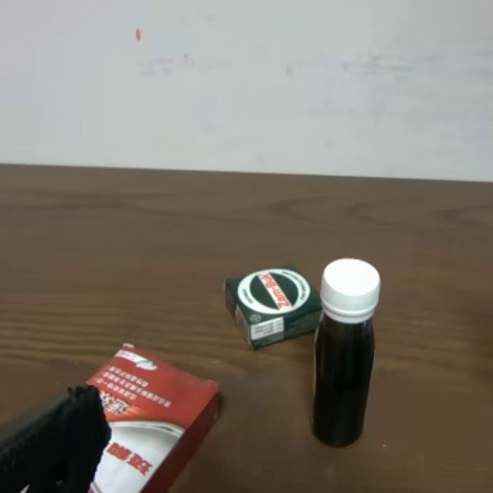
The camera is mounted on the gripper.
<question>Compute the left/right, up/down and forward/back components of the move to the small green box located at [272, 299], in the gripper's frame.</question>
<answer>Left by 0.030 m, down by 0.120 m, forward by 0.224 m</answer>
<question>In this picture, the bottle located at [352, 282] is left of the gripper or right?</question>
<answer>Right</answer>
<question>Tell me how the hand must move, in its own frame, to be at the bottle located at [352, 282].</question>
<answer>Right by 0.020 m, down by 0.046 m, forward by 0.126 m</answer>
